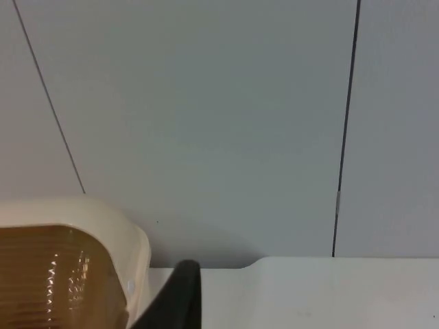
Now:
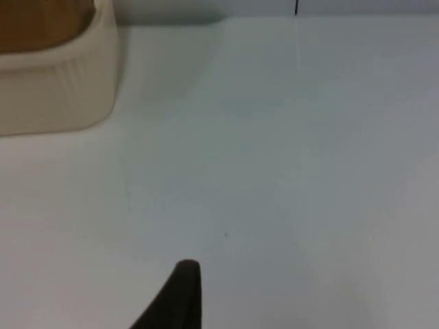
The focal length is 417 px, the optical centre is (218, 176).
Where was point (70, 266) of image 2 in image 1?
out of view
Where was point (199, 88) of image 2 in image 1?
out of view
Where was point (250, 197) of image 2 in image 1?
out of view
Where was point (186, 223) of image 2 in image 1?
out of view
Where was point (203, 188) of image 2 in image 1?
out of view
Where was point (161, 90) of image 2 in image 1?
out of view
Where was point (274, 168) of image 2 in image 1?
out of view
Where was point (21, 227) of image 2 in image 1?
out of view
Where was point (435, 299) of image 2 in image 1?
out of view
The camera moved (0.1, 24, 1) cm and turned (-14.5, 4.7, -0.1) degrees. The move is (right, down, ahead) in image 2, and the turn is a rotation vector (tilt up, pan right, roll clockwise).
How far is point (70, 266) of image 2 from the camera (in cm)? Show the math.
In image 1: out of view, so can't triangulate
Depth: about 42.0 cm
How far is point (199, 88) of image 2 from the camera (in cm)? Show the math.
In image 1: out of view, so can't triangulate
Depth: about 60.8 cm
